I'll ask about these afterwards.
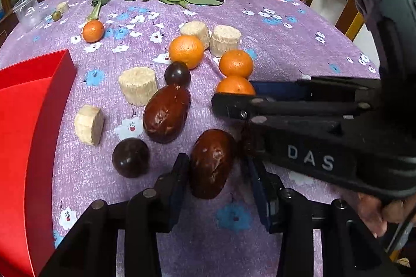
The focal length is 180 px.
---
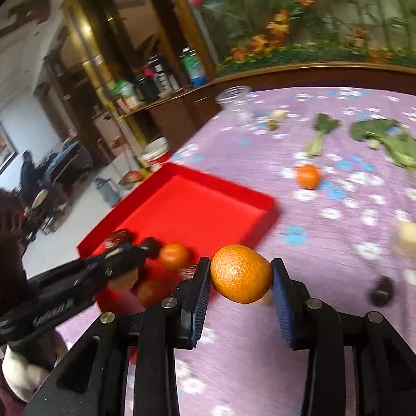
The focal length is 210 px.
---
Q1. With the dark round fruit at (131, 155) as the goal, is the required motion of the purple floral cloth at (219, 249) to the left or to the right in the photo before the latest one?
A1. Left.

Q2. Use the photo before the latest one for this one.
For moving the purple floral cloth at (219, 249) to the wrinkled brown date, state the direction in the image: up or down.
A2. Up.

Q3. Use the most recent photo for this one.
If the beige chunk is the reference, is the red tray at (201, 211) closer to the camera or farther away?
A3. Farther.

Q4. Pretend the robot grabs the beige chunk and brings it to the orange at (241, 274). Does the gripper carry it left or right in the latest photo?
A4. Left.

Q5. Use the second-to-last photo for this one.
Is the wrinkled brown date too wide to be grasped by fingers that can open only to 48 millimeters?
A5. No.

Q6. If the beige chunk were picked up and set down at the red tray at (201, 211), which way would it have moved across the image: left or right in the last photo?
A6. Left.

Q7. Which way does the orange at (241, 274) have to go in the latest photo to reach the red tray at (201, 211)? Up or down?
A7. Up.

